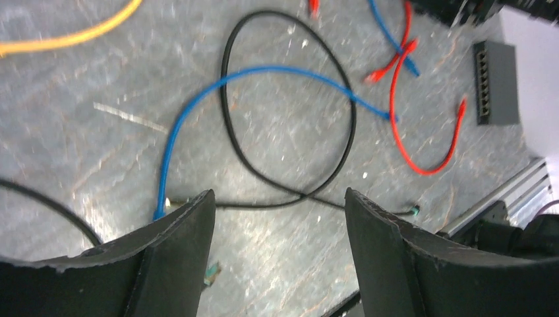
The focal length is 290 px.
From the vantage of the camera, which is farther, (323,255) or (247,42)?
(323,255)

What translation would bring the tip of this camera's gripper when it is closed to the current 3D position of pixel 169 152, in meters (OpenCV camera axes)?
(-0.117, -0.026, 0.148)

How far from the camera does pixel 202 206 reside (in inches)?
4.82

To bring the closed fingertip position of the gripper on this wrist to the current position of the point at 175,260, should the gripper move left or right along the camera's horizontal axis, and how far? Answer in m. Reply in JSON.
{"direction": "left", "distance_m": 0.033}

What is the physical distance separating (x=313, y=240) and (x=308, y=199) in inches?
2.18

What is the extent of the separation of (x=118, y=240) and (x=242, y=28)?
314 millimetres

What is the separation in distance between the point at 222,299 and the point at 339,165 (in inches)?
8.60

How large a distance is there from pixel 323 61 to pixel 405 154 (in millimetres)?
189

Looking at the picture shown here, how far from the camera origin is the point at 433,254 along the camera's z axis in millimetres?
67

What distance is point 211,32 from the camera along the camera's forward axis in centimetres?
32.3

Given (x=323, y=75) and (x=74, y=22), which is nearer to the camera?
(x=74, y=22)

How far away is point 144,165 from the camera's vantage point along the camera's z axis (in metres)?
0.291

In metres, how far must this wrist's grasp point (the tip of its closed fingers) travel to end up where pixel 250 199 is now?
0.197

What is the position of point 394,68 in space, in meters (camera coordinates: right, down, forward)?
(0.176, -0.146, 0.453)

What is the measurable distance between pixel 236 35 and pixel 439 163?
396 millimetres

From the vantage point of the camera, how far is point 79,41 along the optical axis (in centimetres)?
26.5

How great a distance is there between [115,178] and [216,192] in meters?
0.101

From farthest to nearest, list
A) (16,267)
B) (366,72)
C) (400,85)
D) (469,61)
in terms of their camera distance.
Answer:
(469,61) > (400,85) > (366,72) > (16,267)

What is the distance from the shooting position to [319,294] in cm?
38.2

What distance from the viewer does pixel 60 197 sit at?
0.851 ft

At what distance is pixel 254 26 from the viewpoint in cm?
34.7

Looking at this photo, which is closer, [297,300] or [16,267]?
[16,267]

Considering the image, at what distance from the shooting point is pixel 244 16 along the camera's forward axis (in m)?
0.340

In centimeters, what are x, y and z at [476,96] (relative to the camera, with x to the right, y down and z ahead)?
(37.3, -12.2, 54.8)

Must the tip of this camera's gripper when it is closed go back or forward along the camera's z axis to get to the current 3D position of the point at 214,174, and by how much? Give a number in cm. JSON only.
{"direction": "forward", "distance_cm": 17.3}

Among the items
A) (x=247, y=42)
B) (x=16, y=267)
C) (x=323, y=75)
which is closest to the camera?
(x=16, y=267)

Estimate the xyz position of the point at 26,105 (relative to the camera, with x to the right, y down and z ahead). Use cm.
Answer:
(-22.7, -4.8, 24.9)
